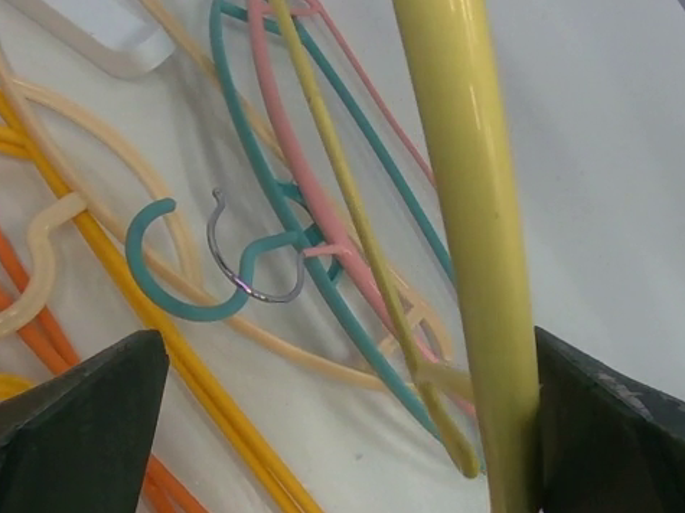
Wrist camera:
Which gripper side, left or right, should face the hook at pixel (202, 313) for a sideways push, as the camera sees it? left
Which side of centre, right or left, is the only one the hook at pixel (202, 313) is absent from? right
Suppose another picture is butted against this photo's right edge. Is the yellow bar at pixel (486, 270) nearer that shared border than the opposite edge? yes
